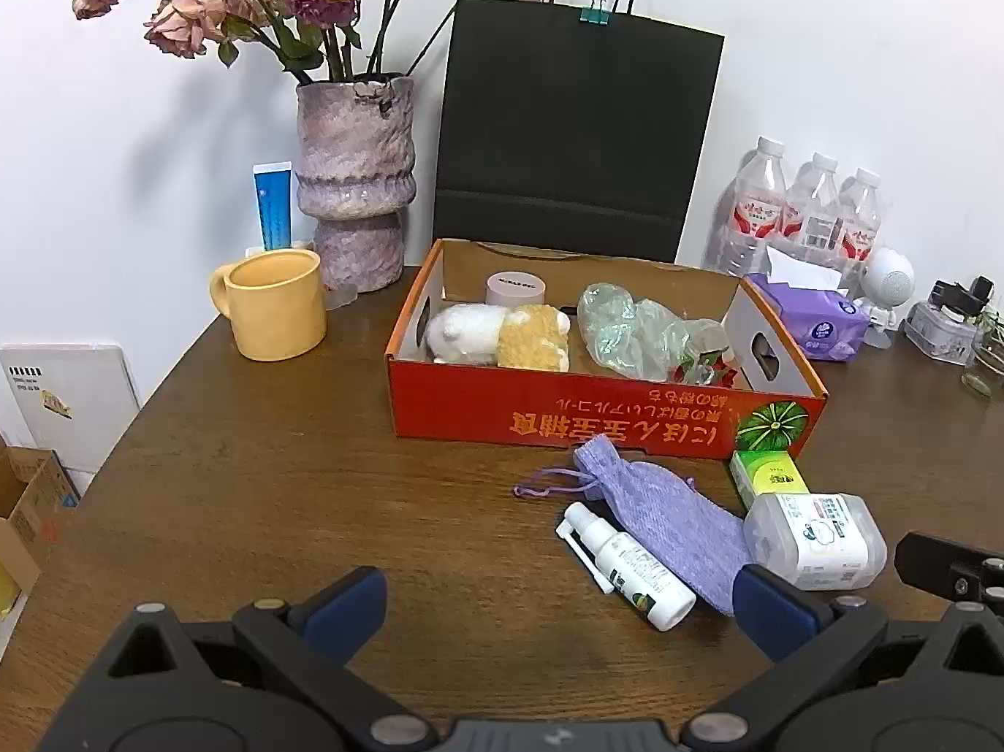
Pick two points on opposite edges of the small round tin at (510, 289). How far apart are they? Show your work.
True size ≈ 5.4 cm
Edge pixels: (486, 289), (545, 289)
Size in pixels = 545 - 486 = 59 px
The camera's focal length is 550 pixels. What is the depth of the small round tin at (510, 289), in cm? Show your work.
Distance = focal length × true size / size in pixels = 550 × 5.4 / 59 = 50.3 cm
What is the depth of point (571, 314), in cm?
56.3
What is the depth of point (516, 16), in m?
0.383
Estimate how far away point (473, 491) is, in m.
0.361
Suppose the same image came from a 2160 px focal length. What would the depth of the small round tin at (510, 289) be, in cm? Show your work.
Distance = focal length × true size / size in pixels = 2160 × 5.4 / 59 = 197.7 cm
